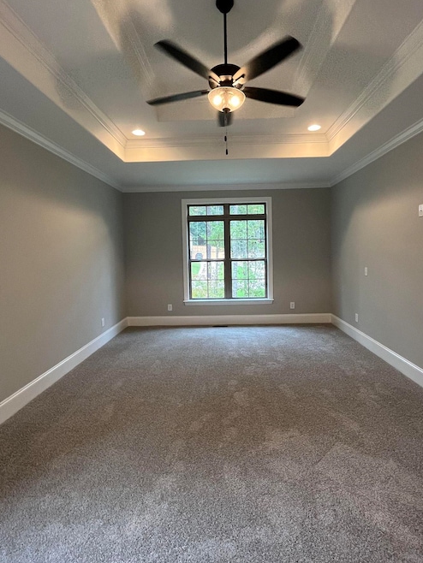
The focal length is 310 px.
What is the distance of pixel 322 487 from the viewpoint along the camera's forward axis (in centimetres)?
176

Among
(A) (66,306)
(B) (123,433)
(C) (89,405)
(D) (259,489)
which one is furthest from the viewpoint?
(A) (66,306)

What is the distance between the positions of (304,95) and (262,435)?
297cm

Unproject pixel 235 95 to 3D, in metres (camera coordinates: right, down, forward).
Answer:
(0.17, -1.25, 1.99)

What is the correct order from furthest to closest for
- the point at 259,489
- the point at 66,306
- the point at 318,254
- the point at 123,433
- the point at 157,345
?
the point at 318,254 → the point at 157,345 → the point at 66,306 → the point at 123,433 → the point at 259,489

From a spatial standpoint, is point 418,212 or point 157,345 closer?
point 418,212

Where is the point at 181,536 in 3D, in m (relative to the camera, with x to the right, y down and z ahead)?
(-0.13, 1.16, 1.49)

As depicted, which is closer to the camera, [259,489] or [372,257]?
[259,489]

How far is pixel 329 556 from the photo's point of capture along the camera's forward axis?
1.37 m

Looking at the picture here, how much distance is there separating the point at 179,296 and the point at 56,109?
3668 mm

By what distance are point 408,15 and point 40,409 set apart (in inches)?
153

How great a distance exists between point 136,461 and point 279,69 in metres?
3.19

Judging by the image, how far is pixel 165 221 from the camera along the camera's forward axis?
5506mm

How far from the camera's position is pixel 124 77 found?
2.41 m

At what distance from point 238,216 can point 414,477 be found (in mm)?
4489

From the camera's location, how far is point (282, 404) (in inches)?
106

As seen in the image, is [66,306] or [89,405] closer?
[89,405]

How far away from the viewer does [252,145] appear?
12.7 ft

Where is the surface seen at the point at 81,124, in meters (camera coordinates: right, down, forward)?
(-1.18, -1.44, 2.77)

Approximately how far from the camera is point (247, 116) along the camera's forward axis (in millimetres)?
3283

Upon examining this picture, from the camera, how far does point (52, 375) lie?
327 cm

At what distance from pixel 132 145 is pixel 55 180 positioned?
113cm

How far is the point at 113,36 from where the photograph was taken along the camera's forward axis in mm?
1971
